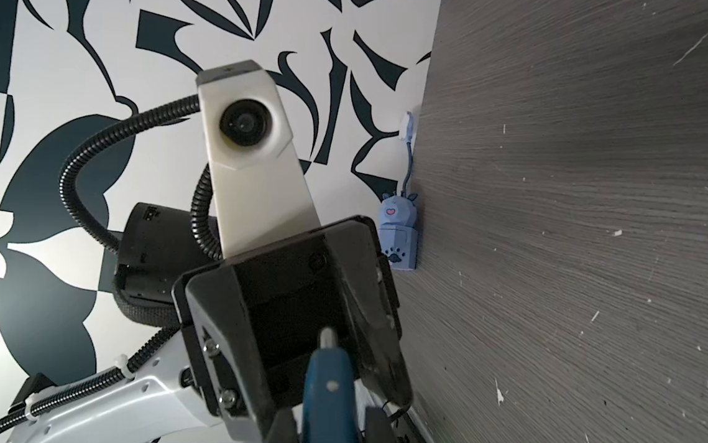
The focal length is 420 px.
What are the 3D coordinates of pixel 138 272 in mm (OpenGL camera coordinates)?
(-126, -28, -240)

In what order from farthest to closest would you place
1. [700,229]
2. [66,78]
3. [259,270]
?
[66,78] > [700,229] > [259,270]

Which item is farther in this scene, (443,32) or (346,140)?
(346,140)

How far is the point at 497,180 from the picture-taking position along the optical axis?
450 mm

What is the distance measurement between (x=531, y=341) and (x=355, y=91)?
0.49 meters

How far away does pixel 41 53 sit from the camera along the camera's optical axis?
0.59 metres

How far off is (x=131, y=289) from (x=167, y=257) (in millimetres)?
27

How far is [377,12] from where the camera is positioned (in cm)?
71.1

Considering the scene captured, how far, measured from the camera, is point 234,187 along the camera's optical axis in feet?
0.58

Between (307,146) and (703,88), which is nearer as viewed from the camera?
(703,88)

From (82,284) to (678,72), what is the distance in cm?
77.1

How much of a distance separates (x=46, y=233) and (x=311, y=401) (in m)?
0.71

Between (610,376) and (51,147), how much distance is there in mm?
741

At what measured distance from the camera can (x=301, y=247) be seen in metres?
0.18

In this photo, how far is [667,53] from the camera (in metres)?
0.28

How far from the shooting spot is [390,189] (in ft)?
2.51

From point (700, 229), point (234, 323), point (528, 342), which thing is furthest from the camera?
point (528, 342)

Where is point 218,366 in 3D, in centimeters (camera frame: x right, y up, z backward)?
(-5.7, -5.5, -17.4)

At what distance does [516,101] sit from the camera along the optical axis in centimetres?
43.6

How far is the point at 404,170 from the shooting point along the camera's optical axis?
0.77 m

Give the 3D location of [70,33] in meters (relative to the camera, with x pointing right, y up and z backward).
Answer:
(-0.434, 0.269, -0.598)

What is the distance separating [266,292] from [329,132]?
56.6 cm

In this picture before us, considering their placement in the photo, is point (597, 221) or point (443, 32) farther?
point (443, 32)
